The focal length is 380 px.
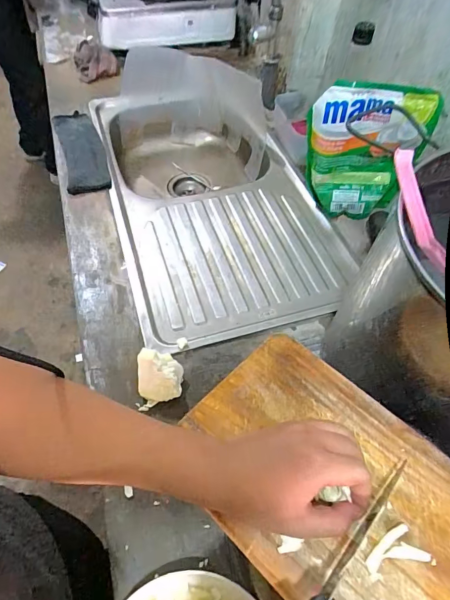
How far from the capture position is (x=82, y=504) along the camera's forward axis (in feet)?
1.466

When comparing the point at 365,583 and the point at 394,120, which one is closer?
the point at 365,583

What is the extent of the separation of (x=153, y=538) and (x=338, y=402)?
10.56 inches

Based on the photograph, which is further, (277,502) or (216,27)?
(216,27)

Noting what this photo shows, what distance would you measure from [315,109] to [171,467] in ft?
1.938

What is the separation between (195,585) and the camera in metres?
0.393

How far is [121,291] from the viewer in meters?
0.638

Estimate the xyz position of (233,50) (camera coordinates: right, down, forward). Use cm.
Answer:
(2.6, -76.6, 119.8)

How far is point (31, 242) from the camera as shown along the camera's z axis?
1.800 metres

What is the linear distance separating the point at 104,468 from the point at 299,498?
5.68 inches

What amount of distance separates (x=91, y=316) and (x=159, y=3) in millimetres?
1023

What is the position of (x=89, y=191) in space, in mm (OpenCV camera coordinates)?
(-278, -221, 782)

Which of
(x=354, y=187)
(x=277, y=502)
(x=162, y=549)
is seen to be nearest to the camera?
(x=277, y=502)

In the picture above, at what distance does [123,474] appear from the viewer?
0.280 metres

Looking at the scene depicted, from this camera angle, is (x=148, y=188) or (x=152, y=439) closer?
(x=152, y=439)

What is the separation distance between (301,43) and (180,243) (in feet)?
1.699

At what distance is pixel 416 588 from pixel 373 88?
638 mm

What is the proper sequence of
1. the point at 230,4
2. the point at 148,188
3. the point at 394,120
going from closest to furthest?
the point at 394,120 < the point at 148,188 < the point at 230,4

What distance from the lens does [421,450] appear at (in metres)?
0.348

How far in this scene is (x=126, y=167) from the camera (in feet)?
3.460

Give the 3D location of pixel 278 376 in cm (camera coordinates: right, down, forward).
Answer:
(5.4, 7.8, 38.9)

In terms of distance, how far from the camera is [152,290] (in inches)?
25.18

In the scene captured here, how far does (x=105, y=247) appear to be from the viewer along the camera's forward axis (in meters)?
0.693
